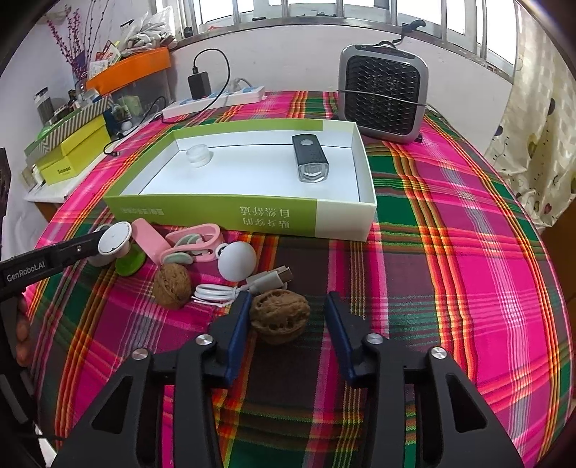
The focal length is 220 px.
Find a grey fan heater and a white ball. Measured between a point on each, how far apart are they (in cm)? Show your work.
Grey fan heater: at (382, 81), depth ≈ 19.6 cm
White ball: at (237, 260), depth ≈ 12.8 cm
Difference across the image ≈ 24.9 cm
Depth difference = 19.6 - 12.8 = 6.8 cm
Straight-line distance = √(difference across the image² + depth difference²) = √(24.9² + 6.8²) = 25.8 cm
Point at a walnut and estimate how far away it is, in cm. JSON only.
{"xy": [279, 314], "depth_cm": 10.2}
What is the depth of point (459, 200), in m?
0.18
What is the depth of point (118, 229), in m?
0.14
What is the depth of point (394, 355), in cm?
6.5
